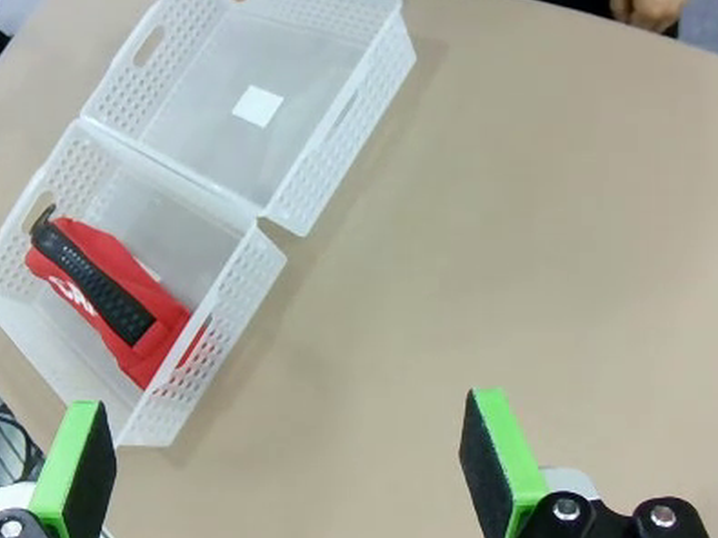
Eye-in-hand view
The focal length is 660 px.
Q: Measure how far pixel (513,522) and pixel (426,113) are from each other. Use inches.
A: It's about 18.8 inches.
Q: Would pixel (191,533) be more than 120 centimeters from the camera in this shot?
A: no
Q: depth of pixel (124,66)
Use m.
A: Roughly 0.636 meters from the viewpoint.
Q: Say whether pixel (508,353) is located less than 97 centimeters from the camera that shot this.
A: yes
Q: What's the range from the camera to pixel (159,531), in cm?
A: Estimated at 50.6 centimeters.
